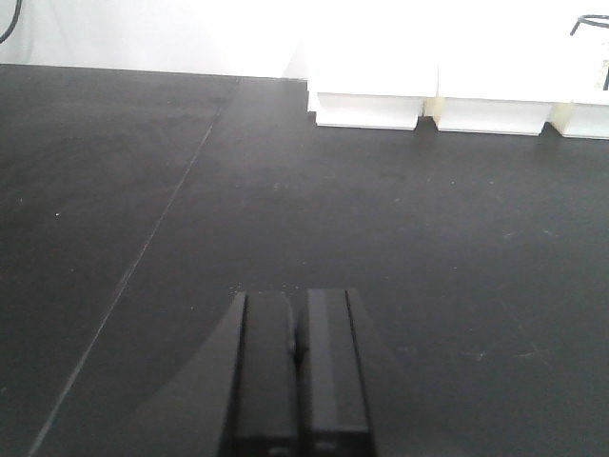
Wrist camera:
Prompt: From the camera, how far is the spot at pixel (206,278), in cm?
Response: 35.2 centimetres

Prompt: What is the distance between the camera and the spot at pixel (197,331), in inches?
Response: 12.1 inches

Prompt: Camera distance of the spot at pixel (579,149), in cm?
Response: 57.4 centimetres

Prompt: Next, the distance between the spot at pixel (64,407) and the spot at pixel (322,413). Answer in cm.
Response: 24.0 centimetres

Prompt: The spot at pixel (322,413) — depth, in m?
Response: 0.073 metres

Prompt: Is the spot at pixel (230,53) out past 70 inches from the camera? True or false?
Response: false

